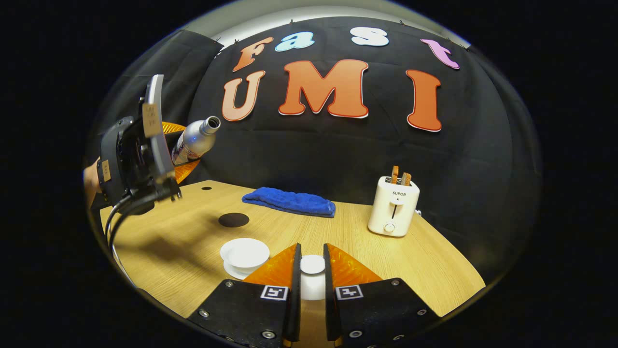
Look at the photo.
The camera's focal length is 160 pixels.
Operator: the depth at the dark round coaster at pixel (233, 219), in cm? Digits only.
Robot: 40.0
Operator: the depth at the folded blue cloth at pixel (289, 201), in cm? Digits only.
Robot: 51.8
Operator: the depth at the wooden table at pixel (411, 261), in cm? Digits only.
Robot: 23.8
